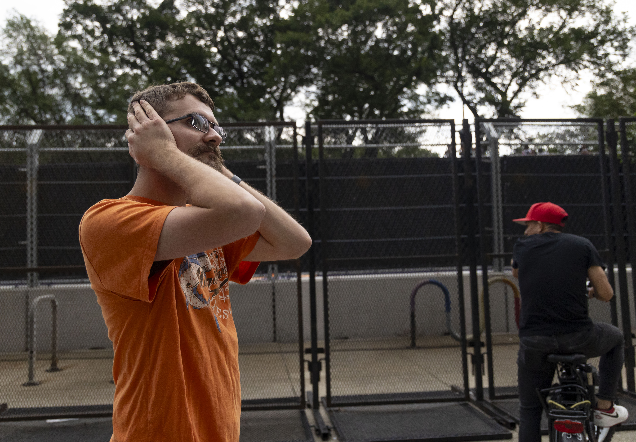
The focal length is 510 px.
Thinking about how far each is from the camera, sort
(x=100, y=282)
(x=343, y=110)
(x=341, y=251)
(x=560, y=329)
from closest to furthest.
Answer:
(x=100, y=282)
(x=560, y=329)
(x=341, y=251)
(x=343, y=110)

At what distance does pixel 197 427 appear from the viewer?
1.39 meters

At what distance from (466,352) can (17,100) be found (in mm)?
24084

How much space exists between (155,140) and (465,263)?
541 centimetres

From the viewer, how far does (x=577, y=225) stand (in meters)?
5.69

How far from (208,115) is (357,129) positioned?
3796mm

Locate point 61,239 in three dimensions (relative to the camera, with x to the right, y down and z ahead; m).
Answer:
(-2.66, 0.19, 5.26)

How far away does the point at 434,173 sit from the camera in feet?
17.4

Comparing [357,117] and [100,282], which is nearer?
[100,282]

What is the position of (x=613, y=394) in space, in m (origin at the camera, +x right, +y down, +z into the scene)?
(2.15, 1.26, 3.68)

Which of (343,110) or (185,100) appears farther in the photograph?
(343,110)

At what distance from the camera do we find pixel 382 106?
2144 centimetres

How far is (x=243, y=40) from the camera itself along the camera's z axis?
78.0ft

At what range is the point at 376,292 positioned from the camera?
5262 millimetres

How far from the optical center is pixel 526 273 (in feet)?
11.9

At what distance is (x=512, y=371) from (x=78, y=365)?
4.94 m

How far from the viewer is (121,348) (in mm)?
1403

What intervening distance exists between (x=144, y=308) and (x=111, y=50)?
83.7ft

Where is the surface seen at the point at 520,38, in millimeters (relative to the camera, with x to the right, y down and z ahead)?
(9131, -8223, 22766)

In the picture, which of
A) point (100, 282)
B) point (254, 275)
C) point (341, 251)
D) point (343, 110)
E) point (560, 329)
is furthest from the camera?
point (343, 110)

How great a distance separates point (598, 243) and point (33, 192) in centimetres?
603

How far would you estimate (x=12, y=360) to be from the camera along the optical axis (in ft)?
15.7

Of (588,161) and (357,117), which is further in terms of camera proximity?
(357,117)
